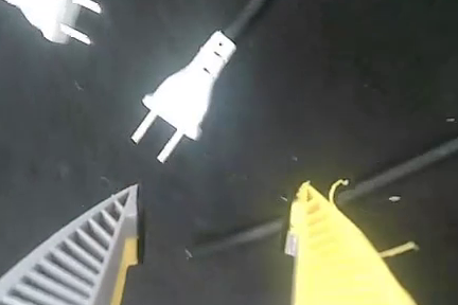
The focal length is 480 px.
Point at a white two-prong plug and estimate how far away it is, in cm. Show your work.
Pixel: (179, 101)
Edge pixels: (170, 77), (205, 115)
Size in pixels = sqrt((205 - 170)**2 + (115 - 77)**2) = 52 px
True size ~ 2.1 cm
Distance = focal length * true size / size in pixels = 480 * 2.1 / 52 = 19.4 cm
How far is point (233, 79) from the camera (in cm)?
19.0
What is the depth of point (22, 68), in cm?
21.1
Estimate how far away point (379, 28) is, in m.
0.177
